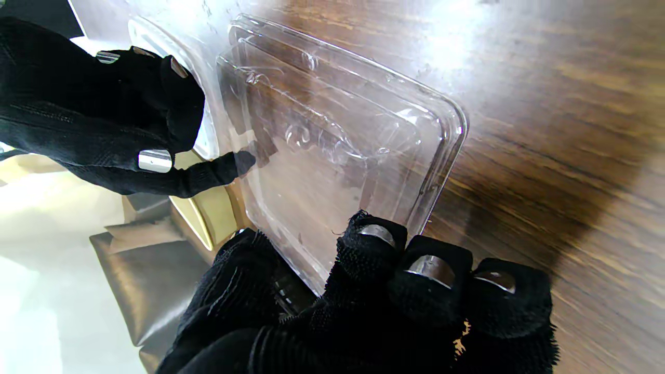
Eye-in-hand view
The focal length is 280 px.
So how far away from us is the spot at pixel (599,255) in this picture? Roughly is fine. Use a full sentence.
Along the camera's viewing axis, the spot at pixel (599,255) is 8 centimetres out.
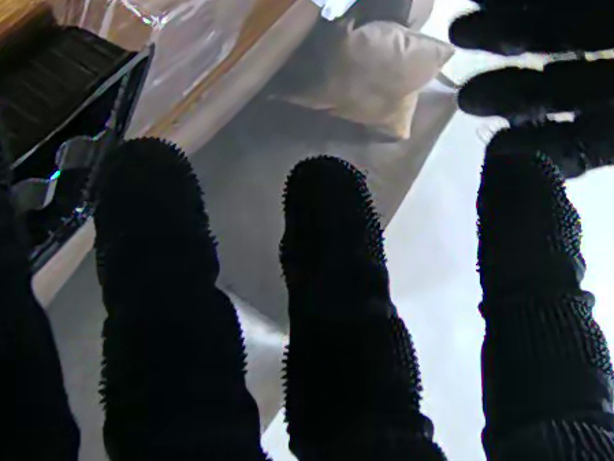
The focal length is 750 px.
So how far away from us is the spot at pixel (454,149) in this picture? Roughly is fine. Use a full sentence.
Along the camera's viewing axis, the spot at pixel (454,149) is 82 centimetres out.
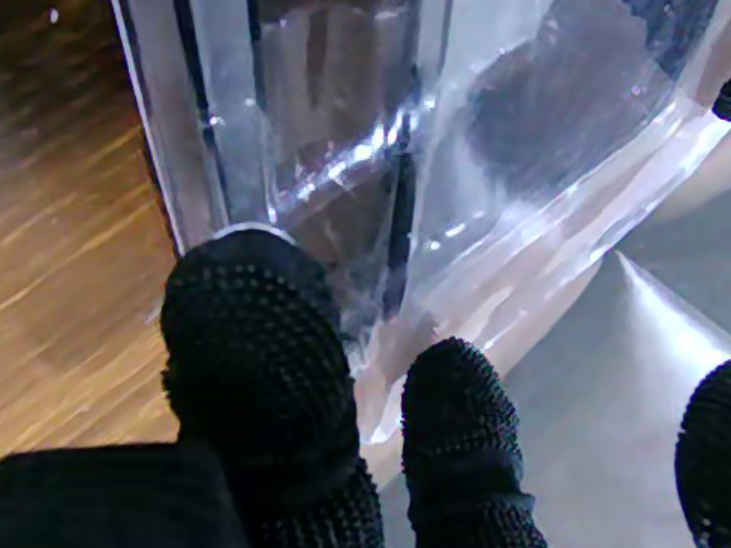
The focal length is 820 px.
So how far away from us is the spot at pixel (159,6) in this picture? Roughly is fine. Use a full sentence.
Along the camera's viewing axis, the spot at pixel (159,6) is 12 centimetres out.
